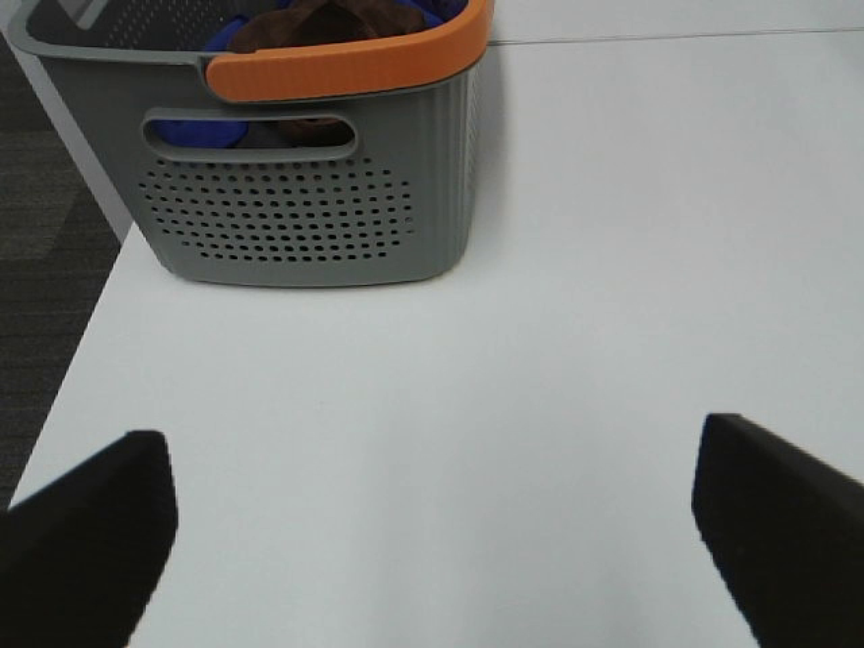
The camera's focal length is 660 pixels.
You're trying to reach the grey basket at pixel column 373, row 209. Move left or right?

left

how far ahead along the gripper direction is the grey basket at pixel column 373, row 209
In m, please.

0.315 m

